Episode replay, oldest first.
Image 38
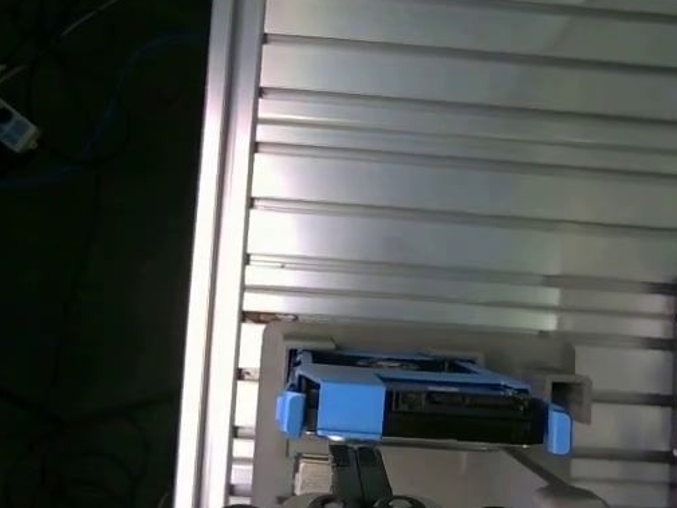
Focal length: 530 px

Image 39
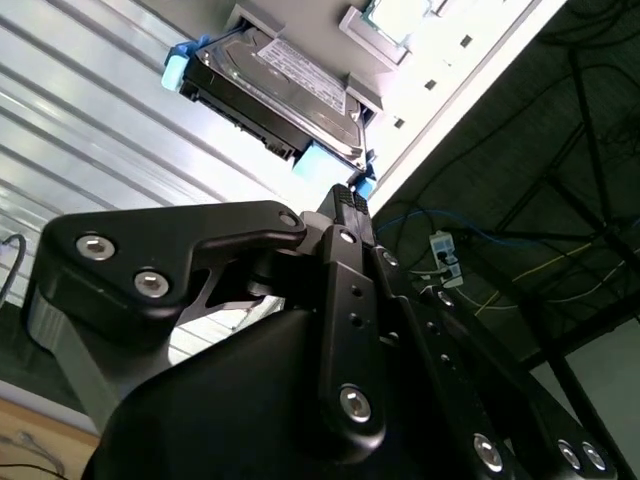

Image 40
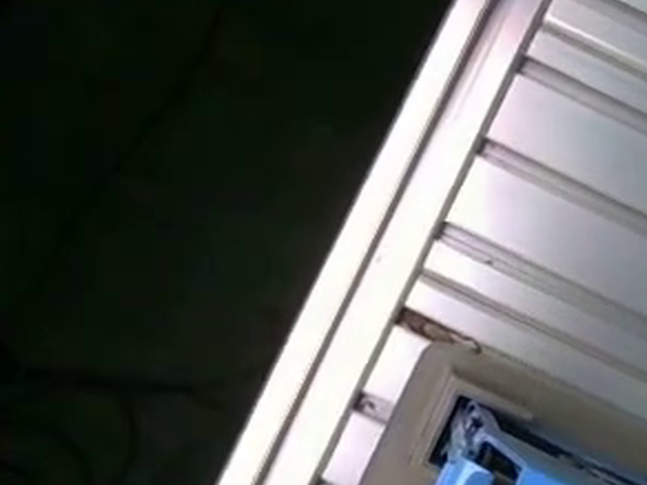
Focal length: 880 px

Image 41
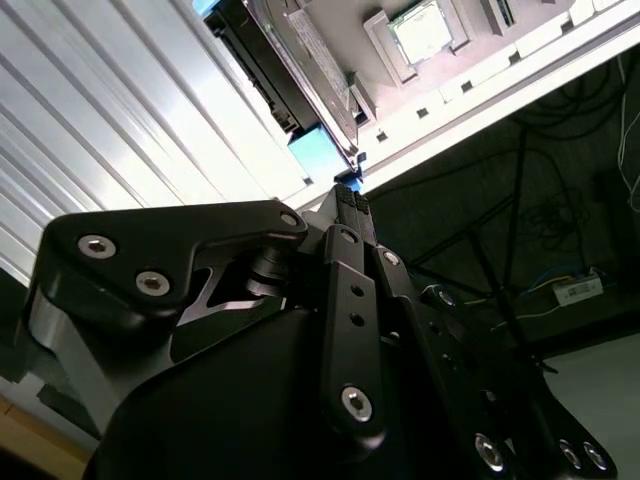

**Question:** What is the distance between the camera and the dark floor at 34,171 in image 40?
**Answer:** Depth: 126.2 cm.

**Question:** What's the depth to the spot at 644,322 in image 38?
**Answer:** Close to 38.3 cm.

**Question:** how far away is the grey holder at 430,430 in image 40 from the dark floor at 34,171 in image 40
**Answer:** Approximately 104.3 cm.

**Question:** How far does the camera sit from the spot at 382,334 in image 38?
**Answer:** Around 36.6 cm.

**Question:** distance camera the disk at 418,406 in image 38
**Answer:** Roughly 21.4 cm.

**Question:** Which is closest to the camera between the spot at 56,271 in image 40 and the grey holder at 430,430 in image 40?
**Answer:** The nearer one is the grey holder at 430,430 in image 40.

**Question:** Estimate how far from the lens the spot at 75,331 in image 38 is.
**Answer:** It's about 114.3 cm away.

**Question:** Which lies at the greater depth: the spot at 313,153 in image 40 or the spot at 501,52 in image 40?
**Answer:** Looks like the spot at 313,153 in image 40.

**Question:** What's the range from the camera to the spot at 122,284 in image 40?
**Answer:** Its depth is about 123.9 cm.

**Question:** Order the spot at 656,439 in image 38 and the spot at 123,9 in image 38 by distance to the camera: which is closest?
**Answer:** Going with the spot at 656,439 in image 38.

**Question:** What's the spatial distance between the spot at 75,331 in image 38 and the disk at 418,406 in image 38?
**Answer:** That's roughly 111.9 cm.

